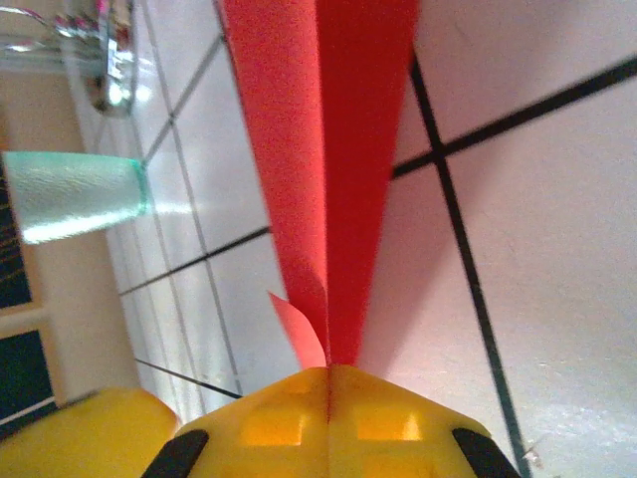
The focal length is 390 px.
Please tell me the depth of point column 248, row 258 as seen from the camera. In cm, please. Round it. 22 cm, roughly.
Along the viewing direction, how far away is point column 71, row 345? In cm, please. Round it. I'd say 61 cm.
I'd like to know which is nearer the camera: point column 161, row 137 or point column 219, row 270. Point column 219, row 270 is the nearer one.
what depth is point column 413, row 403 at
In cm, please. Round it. Somewhere near 7 cm.
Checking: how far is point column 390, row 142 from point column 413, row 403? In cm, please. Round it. About 7 cm, straight-line.
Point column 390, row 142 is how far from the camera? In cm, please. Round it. Roughly 12 cm.
